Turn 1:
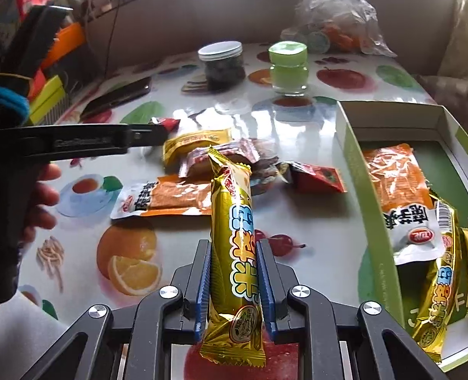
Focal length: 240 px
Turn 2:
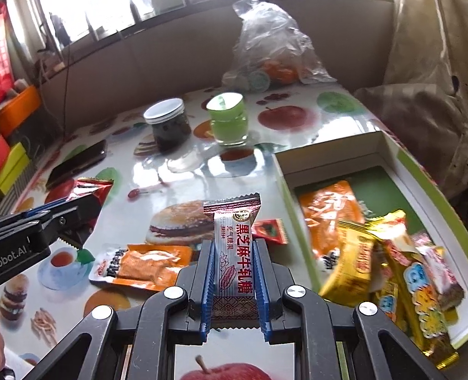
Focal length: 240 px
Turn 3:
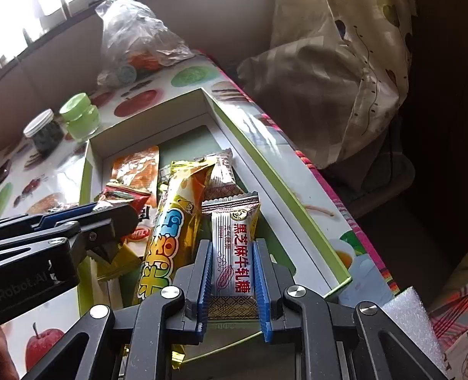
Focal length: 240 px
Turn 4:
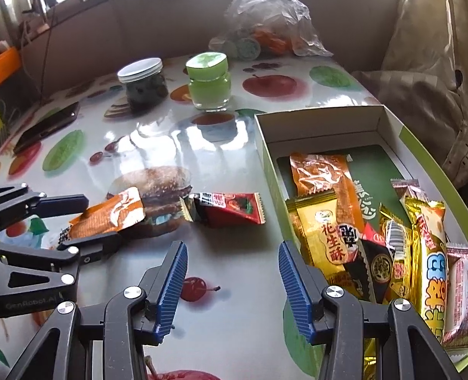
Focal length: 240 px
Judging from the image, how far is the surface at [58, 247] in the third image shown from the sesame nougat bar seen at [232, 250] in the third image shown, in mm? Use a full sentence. As the crow flies, the surface at [58, 247] in the third image shown to the sesame nougat bar seen at [232, 250] in the third image shown is 79 millimeters.
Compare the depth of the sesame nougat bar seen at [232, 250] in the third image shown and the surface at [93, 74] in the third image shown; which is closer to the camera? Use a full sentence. Of the sesame nougat bar seen at [232, 250] in the third image shown and the surface at [93, 74] in the third image shown, the camera is closer to the sesame nougat bar seen at [232, 250] in the third image shown.
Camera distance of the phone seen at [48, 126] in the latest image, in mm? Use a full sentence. The camera sees the phone seen at [48, 126] in the latest image at a depth of 330 millimeters.
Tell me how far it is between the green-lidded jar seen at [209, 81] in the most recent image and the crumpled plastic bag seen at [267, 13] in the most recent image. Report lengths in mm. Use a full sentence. The vector from the green-lidded jar seen at [209, 81] in the most recent image to the crumpled plastic bag seen at [267, 13] in the most recent image has a length of 214 millimeters.
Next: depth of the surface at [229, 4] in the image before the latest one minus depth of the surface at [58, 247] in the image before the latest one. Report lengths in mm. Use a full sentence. With the surface at [58, 247] in the image before the latest one set to zero depth, the surface at [229, 4] in the image before the latest one sits at 428 millimeters.
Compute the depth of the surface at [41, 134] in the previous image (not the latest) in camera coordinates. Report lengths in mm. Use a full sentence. The surface at [41, 134] in the previous image (not the latest) has a depth from the camera of 308 millimeters.
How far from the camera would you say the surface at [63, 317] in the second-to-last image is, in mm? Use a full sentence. The range from the camera to the surface at [63, 317] in the second-to-last image is 138 millimeters.
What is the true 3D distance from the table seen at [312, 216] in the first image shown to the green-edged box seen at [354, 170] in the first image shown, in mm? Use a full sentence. The segment joining the table seen at [312, 216] in the first image shown and the green-edged box seen at [354, 170] in the first image shown has a length of 54 millimeters.
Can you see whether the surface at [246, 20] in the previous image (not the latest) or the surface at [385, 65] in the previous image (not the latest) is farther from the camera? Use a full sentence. Comparing how far the surface at [246, 20] in the previous image (not the latest) and the surface at [385, 65] in the previous image (not the latest) are from the camera, the farther is the surface at [246, 20] in the previous image (not the latest).
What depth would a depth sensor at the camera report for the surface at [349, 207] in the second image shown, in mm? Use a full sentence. The estimated depth of the surface at [349, 207] in the second image shown from the camera is 205 millimeters.
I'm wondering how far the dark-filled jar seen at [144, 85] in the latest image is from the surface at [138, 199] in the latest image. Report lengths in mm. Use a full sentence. The surface at [138, 199] in the latest image and the dark-filled jar seen at [144, 85] in the latest image are 197 millimeters apart.
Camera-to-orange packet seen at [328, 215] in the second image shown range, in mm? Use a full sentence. The depth of the orange packet seen at [328, 215] in the second image shown is 210 millimeters.
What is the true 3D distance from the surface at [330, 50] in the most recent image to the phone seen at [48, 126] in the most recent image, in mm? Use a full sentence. Measured in 3D, the distance from the surface at [330, 50] in the most recent image to the phone seen at [48, 126] in the most recent image is 674 millimeters.
